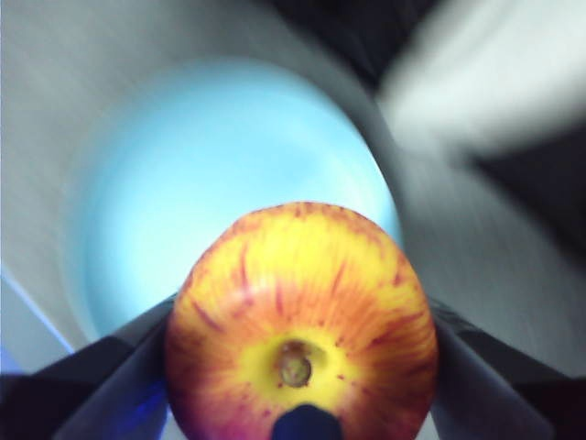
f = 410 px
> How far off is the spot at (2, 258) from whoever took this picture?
0.288 m.
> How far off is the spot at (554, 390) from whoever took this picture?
0.068 m.
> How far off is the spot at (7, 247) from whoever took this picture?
0.289 m.
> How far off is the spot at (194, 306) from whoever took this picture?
0.091 m.
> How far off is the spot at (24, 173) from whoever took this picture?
0.295 m.
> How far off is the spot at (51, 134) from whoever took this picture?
0.297 m.
